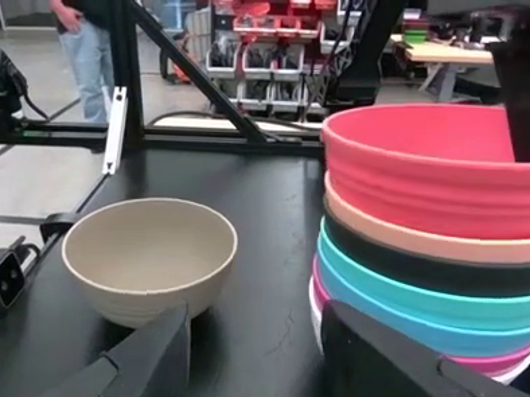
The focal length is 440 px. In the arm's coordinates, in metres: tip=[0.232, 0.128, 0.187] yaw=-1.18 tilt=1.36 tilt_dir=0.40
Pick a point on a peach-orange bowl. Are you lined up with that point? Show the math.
Peach-orange bowl: pixel (413, 222)
Going straight down, the gripper lands: below the image
Error right in the image: about 0.087 m
Error up in the image: about 0.105 m
Image right, in the arm's axes = (cos(yaw), sin(yaw)) = (cos(-1.18), sin(-1.18)) = (0.381, -0.925)
Image up, in the arm's axes = (-sin(yaw), cos(yaw)) = (0.925, 0.381)
Move = error right * image right + error up * image up = 0.087 * (0.381, -0.925) + 0.105 * (0.925, 0.381) = (0.130, -0.040) m
Target = tip + move = (0.232, 0.128) + (0.130, -0.040) = (0.362, 0.088) m
Length of the move = sqrt(0.130^2 + (-0.040)^2) = 0.136 m
Lined up (within 0.02 m)? 0.136 >= 0.02, so no
